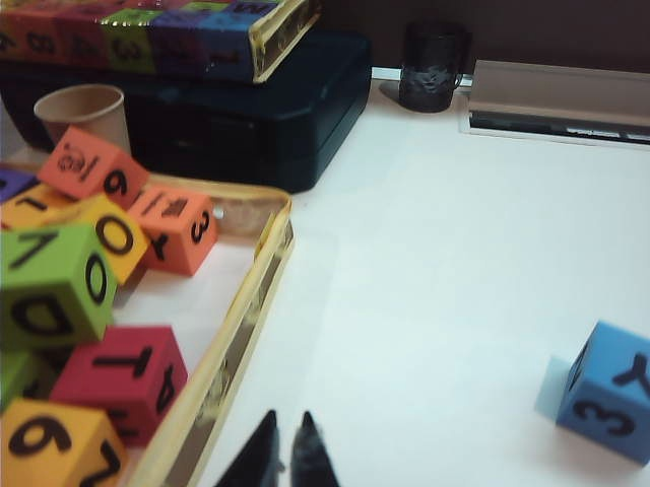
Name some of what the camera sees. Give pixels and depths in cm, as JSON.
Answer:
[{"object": "block tray", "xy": [266, 266], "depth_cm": 32.4}]

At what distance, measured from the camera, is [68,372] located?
247 millimetres

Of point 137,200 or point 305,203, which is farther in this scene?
point 305,203

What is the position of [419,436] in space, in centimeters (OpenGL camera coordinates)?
(5.2, -11.6, -27.9)

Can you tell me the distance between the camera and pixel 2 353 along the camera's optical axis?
0.259 metres

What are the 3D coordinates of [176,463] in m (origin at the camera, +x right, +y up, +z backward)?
(-0.077, -0.108, -0.228)

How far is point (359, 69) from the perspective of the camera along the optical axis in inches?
22.16

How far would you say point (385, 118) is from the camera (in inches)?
24.50

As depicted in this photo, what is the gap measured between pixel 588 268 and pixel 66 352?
15.61 inches

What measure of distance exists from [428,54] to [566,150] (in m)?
0.212

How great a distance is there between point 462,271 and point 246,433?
218 mm

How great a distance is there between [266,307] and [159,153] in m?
0.231

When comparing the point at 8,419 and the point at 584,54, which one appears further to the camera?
the point at 584,54

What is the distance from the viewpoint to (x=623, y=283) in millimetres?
383

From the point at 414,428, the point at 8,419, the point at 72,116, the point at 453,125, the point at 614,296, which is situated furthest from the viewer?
the point at 453,125

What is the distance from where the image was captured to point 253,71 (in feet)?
1.498

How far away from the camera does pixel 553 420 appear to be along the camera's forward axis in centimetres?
28.8

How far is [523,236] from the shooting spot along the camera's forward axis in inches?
16.88
